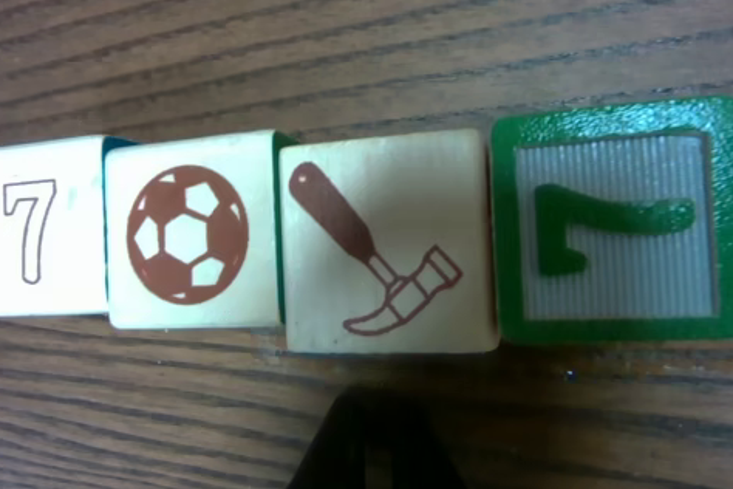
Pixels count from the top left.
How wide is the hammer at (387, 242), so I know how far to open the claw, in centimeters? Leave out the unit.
2.9

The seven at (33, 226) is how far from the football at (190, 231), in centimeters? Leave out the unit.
3.1

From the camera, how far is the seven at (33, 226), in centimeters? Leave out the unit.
8.4

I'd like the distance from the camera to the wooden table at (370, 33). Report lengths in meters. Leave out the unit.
0.101

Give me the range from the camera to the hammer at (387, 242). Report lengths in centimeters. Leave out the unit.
6.9

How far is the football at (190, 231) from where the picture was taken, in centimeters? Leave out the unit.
7.7

